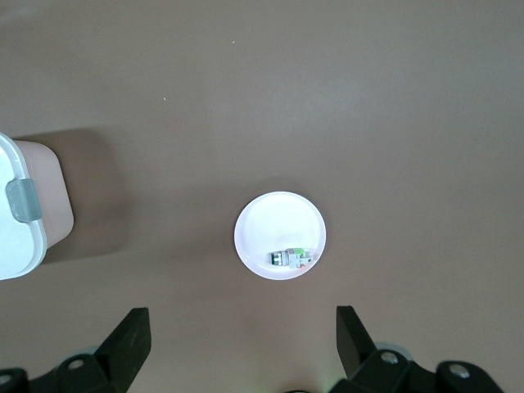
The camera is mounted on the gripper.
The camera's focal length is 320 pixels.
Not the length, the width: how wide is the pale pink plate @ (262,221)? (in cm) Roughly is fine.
I'd say 19 centimeters.
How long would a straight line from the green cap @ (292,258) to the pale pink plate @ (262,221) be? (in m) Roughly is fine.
~0.10 meters
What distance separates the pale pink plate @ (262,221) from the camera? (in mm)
It's about 644 millimeters away.
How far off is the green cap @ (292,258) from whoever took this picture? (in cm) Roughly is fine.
The green cap @ (292,258) sits about 64 centimeters away.
